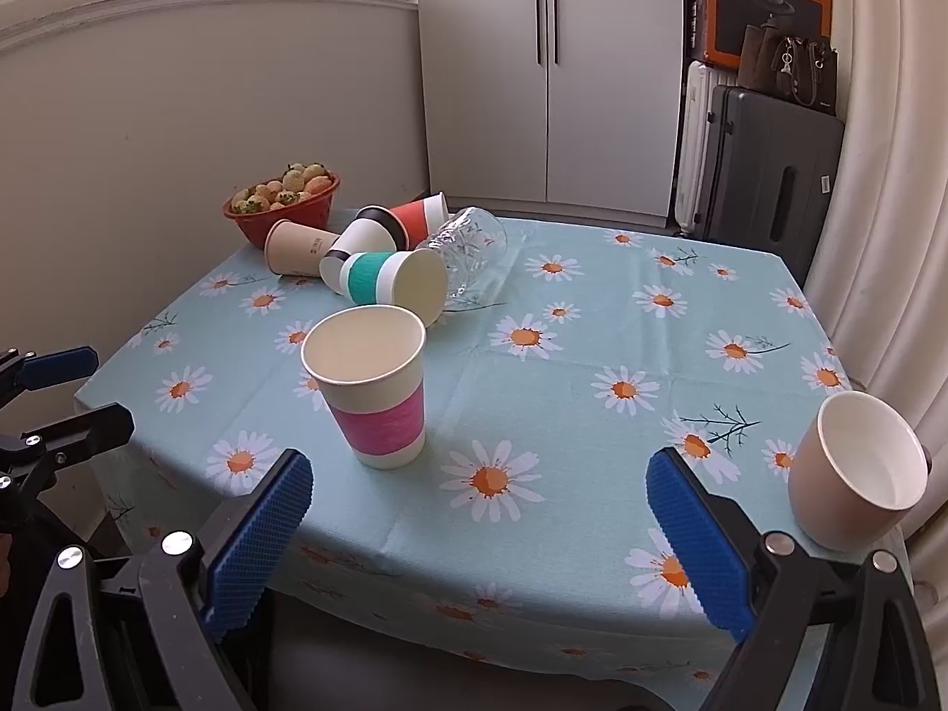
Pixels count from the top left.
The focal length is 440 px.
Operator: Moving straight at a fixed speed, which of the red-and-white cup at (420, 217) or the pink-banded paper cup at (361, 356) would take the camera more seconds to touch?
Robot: the red-and-white cup
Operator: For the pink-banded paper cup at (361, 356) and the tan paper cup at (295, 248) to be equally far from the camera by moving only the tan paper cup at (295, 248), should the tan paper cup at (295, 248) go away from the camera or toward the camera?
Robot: toward the camera
